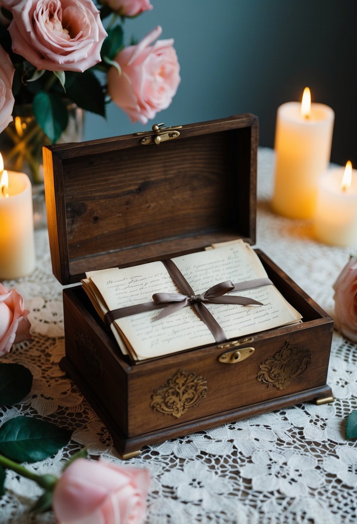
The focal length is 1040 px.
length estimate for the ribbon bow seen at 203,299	4 inches.
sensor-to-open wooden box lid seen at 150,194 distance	43 inches.
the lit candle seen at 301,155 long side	6 inches.
